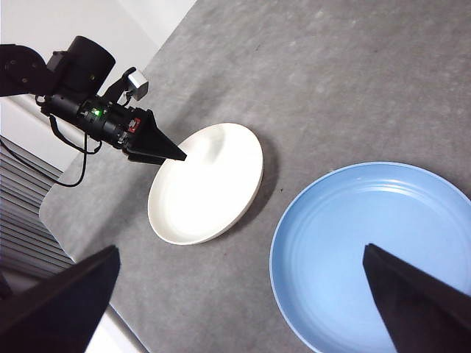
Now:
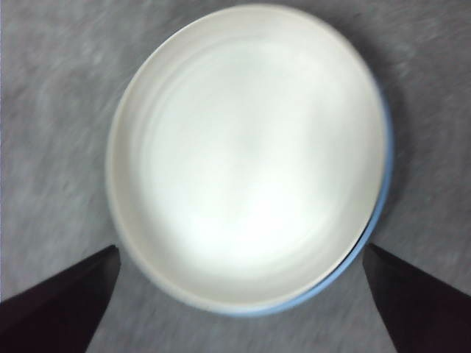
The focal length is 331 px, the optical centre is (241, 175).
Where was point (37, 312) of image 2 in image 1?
on the gripper
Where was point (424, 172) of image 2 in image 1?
out of view
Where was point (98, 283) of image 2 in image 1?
on the gripper
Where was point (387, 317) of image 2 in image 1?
on the gripper
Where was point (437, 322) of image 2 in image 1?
on the gripper
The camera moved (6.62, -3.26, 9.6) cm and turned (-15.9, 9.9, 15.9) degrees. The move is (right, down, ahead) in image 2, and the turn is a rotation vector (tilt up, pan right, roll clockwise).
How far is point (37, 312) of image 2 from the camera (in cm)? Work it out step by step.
In image 1: it moves with the camera, so can't triangulate
Depth ≈ 8.1 cm
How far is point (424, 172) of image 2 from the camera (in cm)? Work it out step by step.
In image 1: out of view, so can't triangulate
Depth ≈ 20.5 cm
